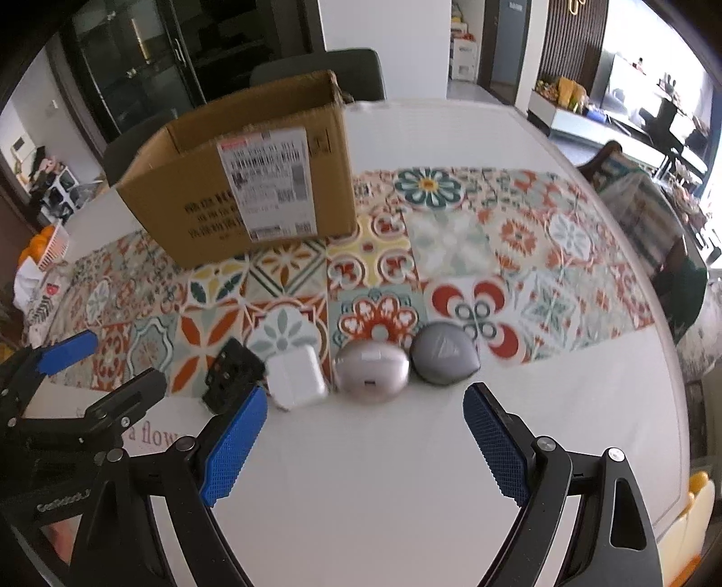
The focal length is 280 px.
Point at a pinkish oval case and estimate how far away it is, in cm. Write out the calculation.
Location: (372, 370)
Edges: (335, 369), (409, 369)
Size in pixels = 409 - 335 = 74 px
Actual size ~ 5.8 cm
Distance = focal length * actual size / size in pixels = 280 * 5.8 / 74 = 21.9 cm
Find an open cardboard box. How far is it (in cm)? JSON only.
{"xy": [252, 180], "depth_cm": 21.5}
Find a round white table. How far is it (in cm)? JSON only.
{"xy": [361, 474], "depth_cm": 19.8}
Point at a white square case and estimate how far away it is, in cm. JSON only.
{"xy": [295, 376], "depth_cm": 21.0}
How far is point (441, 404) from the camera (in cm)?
21.9
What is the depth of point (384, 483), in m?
0.193
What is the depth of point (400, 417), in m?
0.217
